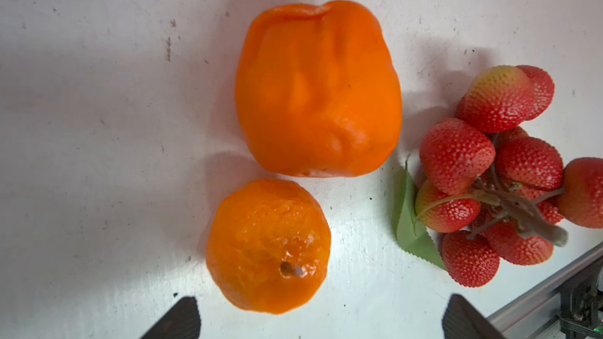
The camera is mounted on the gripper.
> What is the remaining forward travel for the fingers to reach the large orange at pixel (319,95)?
1.4 in
